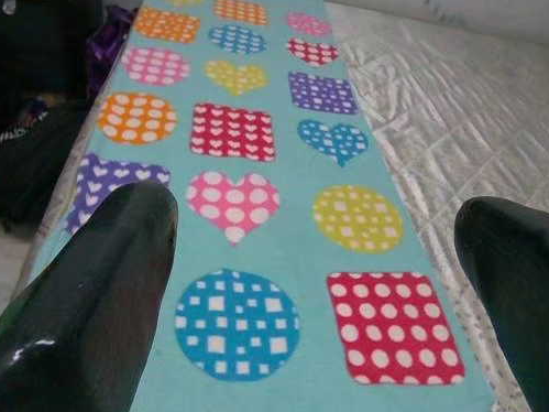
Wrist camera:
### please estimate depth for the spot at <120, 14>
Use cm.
120.2cm

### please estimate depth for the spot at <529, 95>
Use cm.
110.4cm

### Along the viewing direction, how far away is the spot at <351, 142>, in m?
0.779m

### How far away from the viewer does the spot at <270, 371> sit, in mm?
447mm

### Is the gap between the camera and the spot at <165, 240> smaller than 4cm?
nope

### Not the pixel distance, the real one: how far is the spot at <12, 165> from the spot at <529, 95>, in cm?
119.2cm

